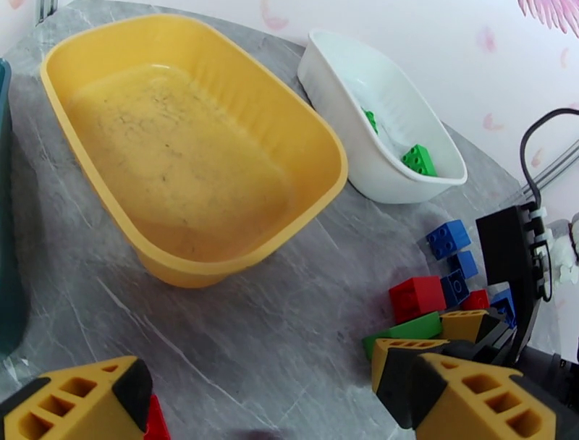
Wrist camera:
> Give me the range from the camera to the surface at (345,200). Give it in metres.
0.283 m
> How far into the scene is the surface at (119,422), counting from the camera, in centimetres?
6.5 cm
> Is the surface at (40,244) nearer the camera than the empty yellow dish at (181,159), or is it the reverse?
the surface at (40,244)
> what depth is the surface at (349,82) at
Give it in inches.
15.8 in
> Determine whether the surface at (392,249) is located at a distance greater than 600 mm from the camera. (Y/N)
N
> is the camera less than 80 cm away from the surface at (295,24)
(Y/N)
Y
